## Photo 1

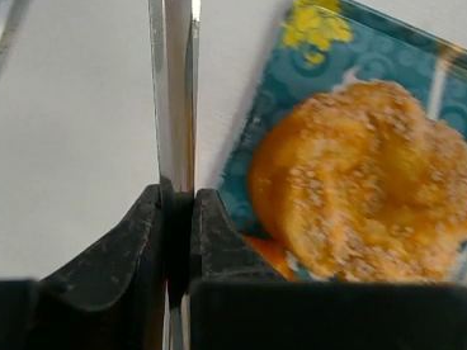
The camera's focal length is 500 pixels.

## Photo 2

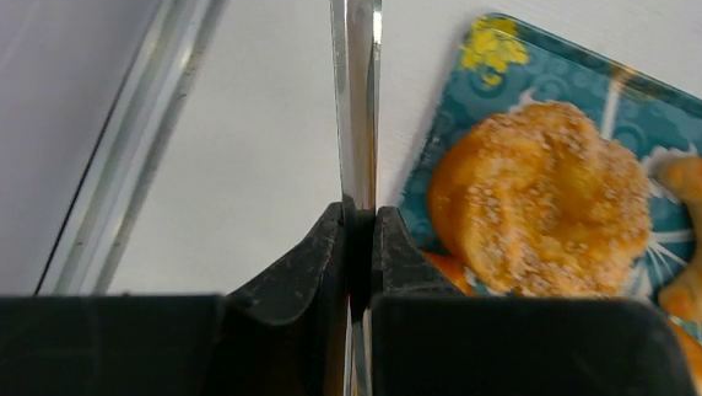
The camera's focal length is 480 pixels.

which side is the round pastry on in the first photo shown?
Right.
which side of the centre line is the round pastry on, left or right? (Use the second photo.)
Right.
